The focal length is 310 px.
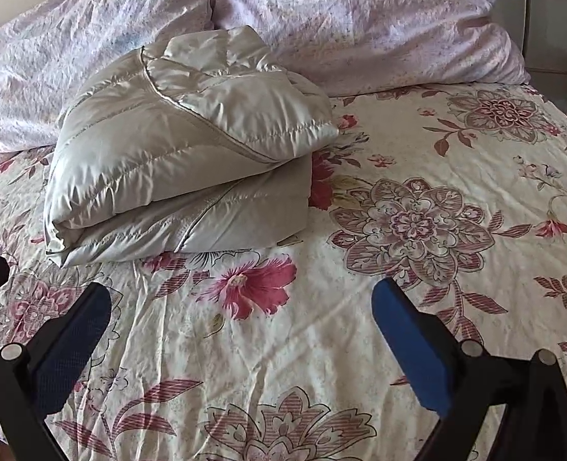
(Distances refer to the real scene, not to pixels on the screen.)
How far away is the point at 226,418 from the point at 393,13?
20.96 inches

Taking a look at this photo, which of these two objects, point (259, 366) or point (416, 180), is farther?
point (416, 180)

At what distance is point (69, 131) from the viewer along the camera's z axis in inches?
10.46

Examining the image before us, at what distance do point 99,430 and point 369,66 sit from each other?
540 mm

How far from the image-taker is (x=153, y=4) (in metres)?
0.37

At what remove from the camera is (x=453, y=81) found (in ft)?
1.39

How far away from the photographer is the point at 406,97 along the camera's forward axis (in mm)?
421

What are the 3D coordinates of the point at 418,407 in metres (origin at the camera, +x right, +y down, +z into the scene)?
(0.093, 0.119, 0.171)

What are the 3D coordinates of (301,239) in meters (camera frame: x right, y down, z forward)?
(0.015, 0.008, 0.275)

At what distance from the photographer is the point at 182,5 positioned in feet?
1.27

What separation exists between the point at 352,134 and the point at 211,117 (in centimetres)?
19.7

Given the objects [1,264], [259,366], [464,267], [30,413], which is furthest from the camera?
[464,267]

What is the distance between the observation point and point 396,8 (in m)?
0.37

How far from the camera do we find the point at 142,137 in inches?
8.77

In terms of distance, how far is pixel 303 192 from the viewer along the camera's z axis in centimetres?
28.2

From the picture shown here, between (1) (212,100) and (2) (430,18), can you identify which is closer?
(1) (212,100)

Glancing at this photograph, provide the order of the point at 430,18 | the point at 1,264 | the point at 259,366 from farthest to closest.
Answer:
the point at 430,18
the point at 259,366
the point at 1,264

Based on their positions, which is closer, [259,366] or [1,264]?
[1,264]

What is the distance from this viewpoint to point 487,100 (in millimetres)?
398

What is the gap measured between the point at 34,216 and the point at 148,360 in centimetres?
31.2

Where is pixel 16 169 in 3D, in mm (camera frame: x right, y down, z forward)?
(-549, -112, 465)

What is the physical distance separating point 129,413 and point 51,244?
192 millimetres

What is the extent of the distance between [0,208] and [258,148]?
1.591ft
